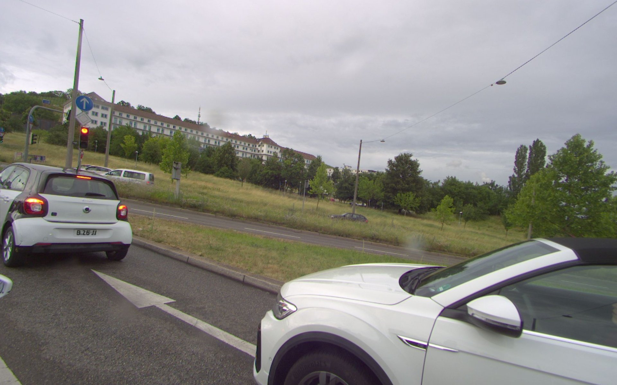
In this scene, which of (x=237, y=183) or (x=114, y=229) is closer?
(x=114, y=229)

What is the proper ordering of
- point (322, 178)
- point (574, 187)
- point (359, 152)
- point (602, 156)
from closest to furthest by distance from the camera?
point (602, 156) < point (574, 187) < point (359, 152) < point (322, 178)

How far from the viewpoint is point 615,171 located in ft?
80.3

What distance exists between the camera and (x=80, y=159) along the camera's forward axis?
190 ft

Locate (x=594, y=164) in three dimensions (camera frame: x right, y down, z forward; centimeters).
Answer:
(2271, -281, 2530)

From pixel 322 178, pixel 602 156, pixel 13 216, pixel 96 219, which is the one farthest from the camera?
pixel 322 178

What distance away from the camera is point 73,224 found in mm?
4940

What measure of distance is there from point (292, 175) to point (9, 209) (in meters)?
74.9

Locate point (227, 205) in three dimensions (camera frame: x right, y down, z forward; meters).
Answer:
(-6.20, 0.35, 23.92)

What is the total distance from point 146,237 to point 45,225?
3.27 metres

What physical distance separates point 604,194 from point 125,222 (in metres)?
31.2

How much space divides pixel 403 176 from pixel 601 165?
165 feet

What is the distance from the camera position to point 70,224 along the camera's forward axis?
4.91 meters

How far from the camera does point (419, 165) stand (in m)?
77.9

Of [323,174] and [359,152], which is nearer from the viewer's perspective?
[359,152]

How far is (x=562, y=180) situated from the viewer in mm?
27252

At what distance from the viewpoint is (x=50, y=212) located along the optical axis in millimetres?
4761

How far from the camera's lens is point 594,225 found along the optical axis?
2498cm

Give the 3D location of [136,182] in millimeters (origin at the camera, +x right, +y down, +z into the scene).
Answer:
(-15176, -1569, 27680)

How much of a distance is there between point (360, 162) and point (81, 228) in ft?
131

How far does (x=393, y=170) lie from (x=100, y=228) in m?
75.8

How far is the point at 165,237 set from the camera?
8.34 m
